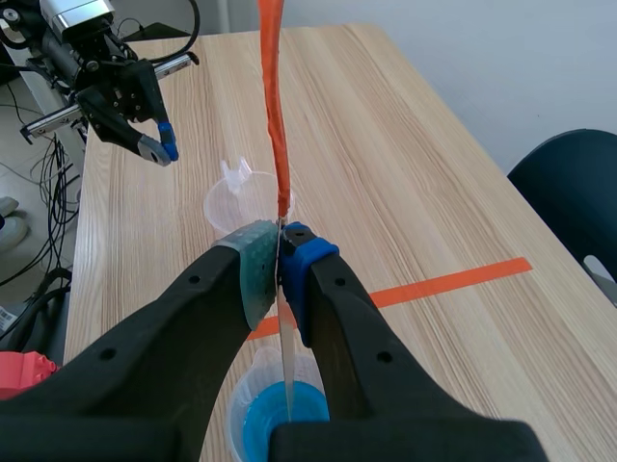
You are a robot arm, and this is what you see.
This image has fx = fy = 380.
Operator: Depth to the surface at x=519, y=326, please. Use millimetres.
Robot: 416 millimetres
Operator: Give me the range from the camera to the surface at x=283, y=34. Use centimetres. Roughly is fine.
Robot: 82 centimetres
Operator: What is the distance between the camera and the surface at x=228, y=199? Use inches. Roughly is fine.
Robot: 16 inches
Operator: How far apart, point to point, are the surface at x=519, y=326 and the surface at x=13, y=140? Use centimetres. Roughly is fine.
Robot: 195 centimetres
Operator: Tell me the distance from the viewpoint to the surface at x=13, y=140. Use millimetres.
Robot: 1567 millimetres
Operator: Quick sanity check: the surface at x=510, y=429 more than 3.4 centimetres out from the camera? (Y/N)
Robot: Y
